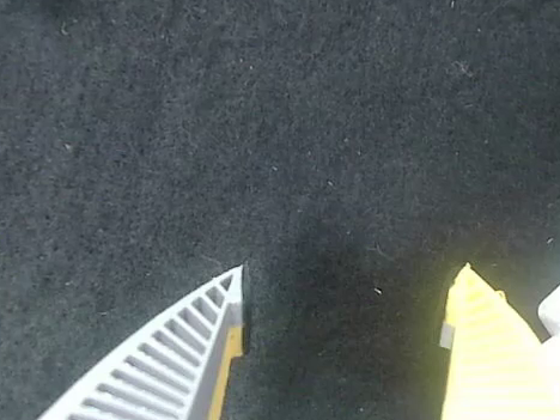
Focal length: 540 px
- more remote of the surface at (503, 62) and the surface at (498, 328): surface at (503, 62)
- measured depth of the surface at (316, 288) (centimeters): 15.0
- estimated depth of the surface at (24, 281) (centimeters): 14.9
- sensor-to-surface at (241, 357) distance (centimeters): 14.9
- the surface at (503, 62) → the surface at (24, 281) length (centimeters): 14.7
